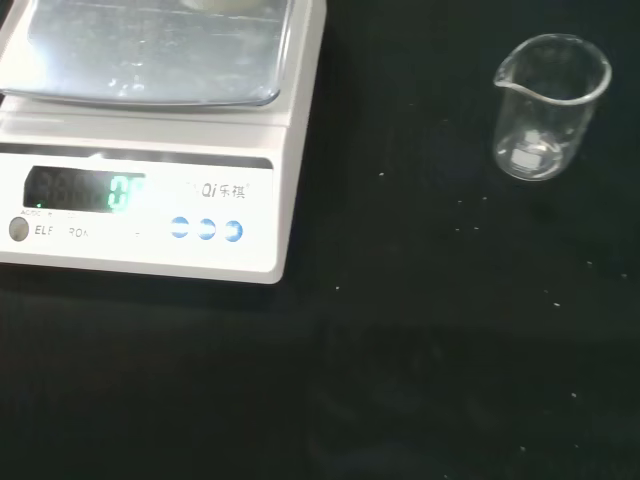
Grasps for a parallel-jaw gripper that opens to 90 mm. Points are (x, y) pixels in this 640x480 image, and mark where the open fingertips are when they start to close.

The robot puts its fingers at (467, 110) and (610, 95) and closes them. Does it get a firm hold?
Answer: Yes

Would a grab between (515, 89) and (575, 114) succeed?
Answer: No

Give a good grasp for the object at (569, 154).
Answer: [[476, 84], [611, 120]]

